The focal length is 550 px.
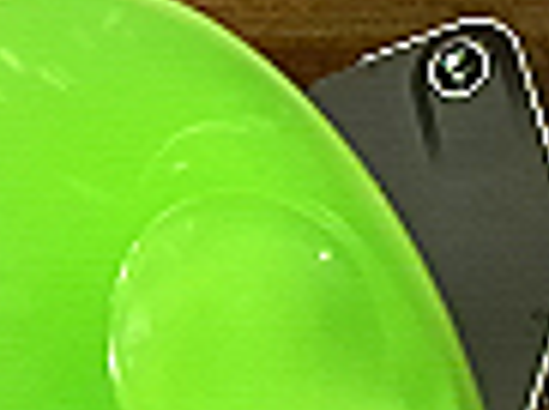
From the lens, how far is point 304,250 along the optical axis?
0.158 m

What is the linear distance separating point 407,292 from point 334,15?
835 millimetres

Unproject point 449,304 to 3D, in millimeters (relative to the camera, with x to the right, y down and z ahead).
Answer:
(144, 82, 432)

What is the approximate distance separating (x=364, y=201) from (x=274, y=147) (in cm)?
3.5

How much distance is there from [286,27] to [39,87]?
81.9 cm

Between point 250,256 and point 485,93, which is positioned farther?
point 485,93

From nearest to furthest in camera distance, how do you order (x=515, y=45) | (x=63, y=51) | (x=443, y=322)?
(x=443, y=322)
(x=63, y=51)
(x=515, y=45)

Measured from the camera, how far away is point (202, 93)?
0.475 feet

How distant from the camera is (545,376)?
397 millimetres

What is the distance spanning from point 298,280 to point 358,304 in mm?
21

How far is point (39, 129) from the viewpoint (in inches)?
6.67

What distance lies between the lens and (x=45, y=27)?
148 millimetres

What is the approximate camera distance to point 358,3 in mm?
863

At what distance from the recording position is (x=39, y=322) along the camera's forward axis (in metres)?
0.180

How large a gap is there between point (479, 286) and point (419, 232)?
0.070 meters

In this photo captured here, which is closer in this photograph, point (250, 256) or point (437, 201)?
point (250, 256)

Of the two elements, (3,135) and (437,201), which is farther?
(437,201)

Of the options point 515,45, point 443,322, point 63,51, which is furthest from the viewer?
point 515,45

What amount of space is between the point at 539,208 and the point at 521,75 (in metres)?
0.116

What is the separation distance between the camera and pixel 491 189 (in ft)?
1.427

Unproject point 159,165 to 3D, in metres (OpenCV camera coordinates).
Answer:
(-0.033, -0.011, 0.170)

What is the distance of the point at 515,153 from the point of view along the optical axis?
43.0 centimetres

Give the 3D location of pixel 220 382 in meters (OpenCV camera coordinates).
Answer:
(-0.016, 0.055, 0.168)
